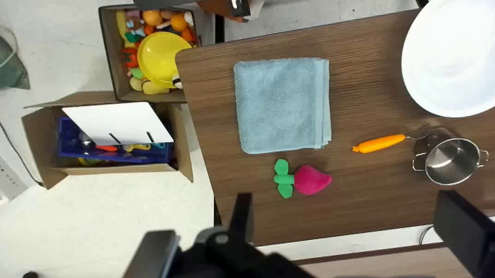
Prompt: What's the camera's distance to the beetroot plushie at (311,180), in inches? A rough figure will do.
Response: 26 inches

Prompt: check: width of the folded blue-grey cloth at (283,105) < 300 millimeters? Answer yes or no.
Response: yes

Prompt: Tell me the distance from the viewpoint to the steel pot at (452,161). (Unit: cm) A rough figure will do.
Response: 64 centimeters

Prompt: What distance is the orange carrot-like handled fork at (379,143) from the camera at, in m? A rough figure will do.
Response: 0.65 meters

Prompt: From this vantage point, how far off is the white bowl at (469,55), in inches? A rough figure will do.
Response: 23 inches

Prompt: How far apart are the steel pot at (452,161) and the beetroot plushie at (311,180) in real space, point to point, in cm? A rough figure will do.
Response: 27 centimeters

